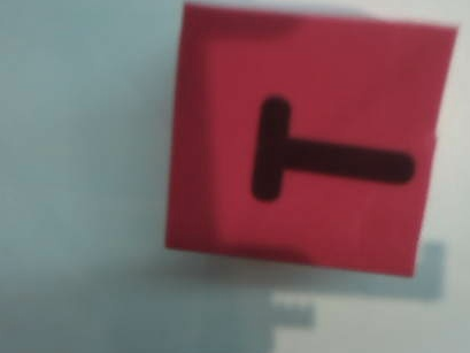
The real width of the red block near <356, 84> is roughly 4.8 cm.
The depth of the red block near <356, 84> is 9.3 cm.
